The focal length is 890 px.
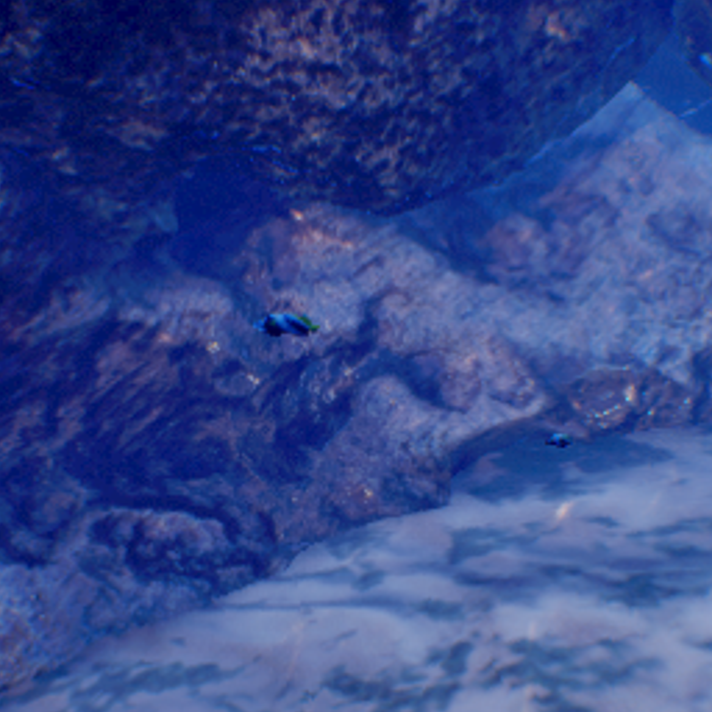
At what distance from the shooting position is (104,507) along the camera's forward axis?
568 centimetres

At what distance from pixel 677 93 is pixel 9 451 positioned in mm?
6365

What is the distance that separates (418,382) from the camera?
6530mm

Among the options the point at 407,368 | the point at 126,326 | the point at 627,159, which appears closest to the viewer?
the point at 126,326

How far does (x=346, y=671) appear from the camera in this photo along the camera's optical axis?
411cm

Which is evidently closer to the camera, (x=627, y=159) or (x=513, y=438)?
(x=513, y=438)

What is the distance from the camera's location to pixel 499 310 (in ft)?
22.2

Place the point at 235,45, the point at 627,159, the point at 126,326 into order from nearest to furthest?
1. the point at 235,45
2. the point at 126,326
3. the point at 627,159

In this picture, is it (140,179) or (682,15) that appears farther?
(682,15)

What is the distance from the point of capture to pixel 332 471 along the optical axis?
20.9 ft

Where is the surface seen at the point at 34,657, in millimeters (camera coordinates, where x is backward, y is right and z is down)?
(-4721, -1806, 1701)

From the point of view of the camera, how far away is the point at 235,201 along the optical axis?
6437 millimetres

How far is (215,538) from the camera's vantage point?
5.65m

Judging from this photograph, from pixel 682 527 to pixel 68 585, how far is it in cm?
355

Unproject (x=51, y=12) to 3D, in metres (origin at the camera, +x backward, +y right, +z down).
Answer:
(-4.02, -1.35, -1.48)

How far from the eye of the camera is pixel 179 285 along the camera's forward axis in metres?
6.32

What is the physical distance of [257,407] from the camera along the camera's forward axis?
6.66 meters

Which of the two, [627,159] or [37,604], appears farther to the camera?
[627,159]

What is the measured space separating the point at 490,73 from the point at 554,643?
10.8 feet

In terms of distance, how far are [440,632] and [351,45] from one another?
9.97ft

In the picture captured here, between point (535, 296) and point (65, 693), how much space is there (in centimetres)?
435

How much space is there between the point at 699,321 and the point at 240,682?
424 cm

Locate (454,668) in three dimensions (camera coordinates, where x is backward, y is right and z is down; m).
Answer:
(-3.95, 0.44, 1.44)
